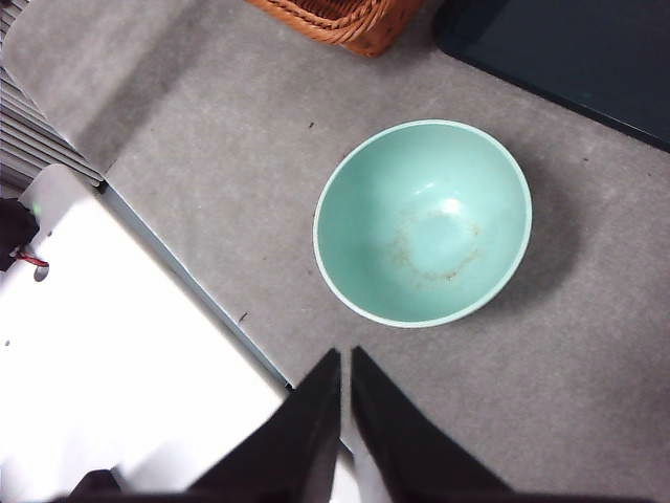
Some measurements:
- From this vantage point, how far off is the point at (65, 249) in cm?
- about 43.6 cm
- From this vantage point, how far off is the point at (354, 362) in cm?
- about 11.4 cm
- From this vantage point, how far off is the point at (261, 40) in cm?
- about 42.6 cm
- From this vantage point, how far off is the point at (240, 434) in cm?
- about 31.7 cm
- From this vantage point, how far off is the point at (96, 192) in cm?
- about 45.0 cm
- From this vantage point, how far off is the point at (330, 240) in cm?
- about 29.3 cm
